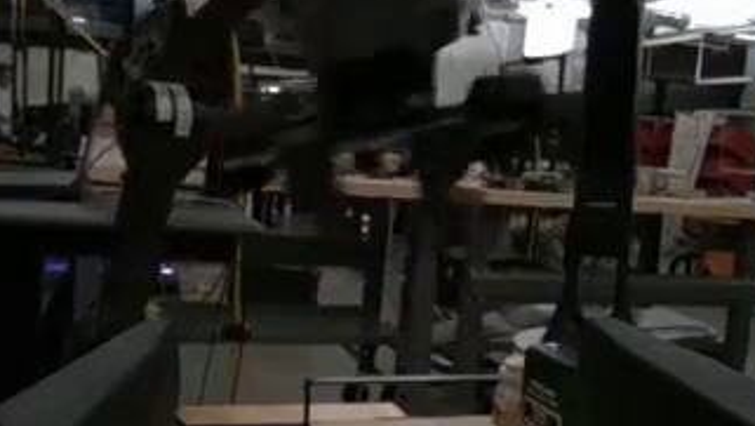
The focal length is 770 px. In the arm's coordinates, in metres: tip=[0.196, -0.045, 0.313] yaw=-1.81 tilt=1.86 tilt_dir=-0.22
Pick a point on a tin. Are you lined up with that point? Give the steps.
Tin: pixel (558, 417)
Spot straight below the gripper: below the picture
Error right in the picture ≈ 0.155 m
Error up in the picture ≈ 0.358 m
Picture right, in the arm's axes = (cos(yaw), sin(yaw)) = (cos(-1.81), sin(-1.81)) = (-0.237, -0.972)
Picture up, in the arm's axes = (-sin(yaw), cos(yaw)) = (0.972, -0.237)
Move = error right × picture right + error up × picture up = 0.155 × (-0.237, -0.972) + 0.358 × (0.972, -0.237) = (0.311, -0.236) m
New position = tip + move = (0.196, -0.045) + (0.311, -0.236) = (0.507, -0.281) m
Distance to move = √(0.311² + (-0.236)²) = 0.390 m
Lined up (within 0.02 m)? 0.390 ≥ 0.02, so no
